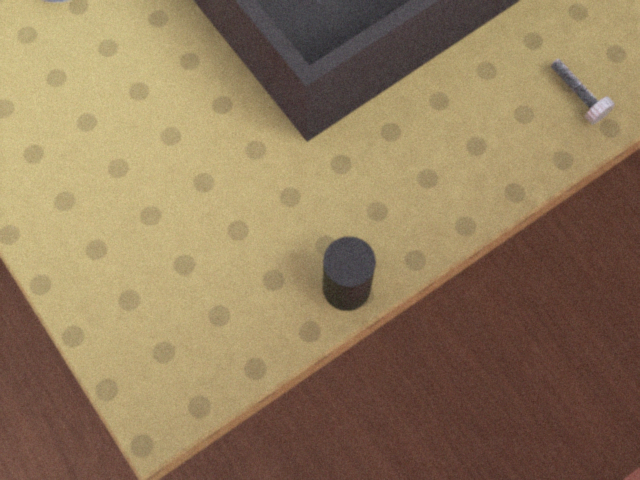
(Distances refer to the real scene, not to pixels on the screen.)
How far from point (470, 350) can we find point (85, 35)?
90.4 centimetres

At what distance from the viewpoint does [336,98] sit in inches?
23.36

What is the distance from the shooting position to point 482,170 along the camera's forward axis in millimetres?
615

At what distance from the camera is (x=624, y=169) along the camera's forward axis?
4.949ft

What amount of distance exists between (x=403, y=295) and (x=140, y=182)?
0.18 meters

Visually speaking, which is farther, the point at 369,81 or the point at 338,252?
the point at 369,81

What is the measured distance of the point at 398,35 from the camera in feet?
1.89

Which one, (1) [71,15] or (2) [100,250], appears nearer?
(2) [100,250]

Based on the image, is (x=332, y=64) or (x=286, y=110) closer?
(x=332, y=64)

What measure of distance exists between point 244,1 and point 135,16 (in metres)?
0.12

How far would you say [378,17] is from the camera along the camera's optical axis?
2.129 feet

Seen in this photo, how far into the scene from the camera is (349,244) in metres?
0.54

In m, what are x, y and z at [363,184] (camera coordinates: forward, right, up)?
(0.612, 0.028, 0.035)

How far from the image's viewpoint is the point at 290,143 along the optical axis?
62.1cm

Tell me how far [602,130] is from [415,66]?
0.420ft

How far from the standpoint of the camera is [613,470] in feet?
4.45

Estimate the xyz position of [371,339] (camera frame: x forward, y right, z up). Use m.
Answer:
(1.417, 0.076, -0.146)
